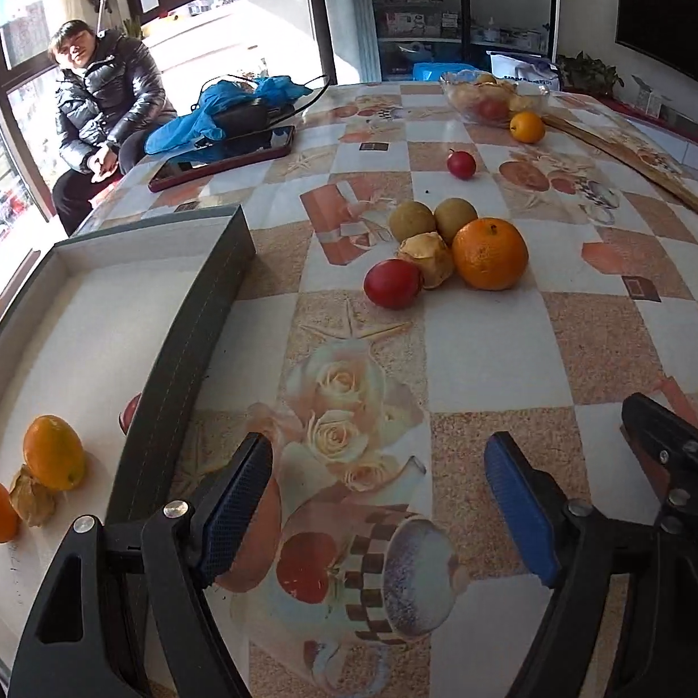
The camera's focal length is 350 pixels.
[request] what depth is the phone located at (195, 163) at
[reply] About 0.29 m.
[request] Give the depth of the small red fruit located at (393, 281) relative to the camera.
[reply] About 0.15 m.
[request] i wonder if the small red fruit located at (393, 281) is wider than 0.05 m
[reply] Nope.
